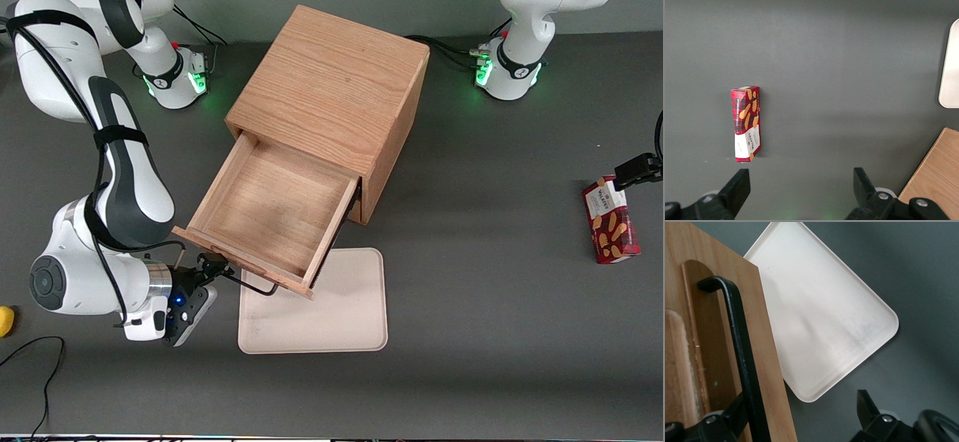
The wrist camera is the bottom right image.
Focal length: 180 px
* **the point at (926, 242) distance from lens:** 32.2 cm
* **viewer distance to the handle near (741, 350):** 12.4 cm
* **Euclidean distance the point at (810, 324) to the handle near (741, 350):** 27.6 cm
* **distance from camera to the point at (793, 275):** 41.1 cm
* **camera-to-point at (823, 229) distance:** 38.8 cm
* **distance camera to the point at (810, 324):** 39.5 cm
